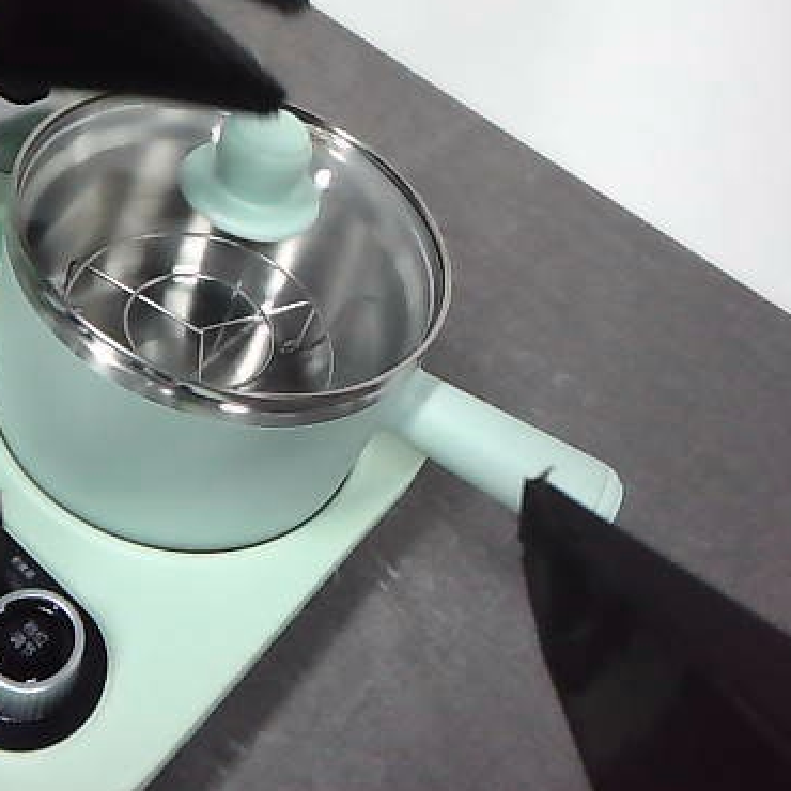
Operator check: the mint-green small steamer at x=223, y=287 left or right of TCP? Left
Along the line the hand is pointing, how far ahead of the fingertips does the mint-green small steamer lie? 0.267 m
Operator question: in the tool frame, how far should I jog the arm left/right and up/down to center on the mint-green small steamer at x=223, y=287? 0.016 m left; 0.074 m down
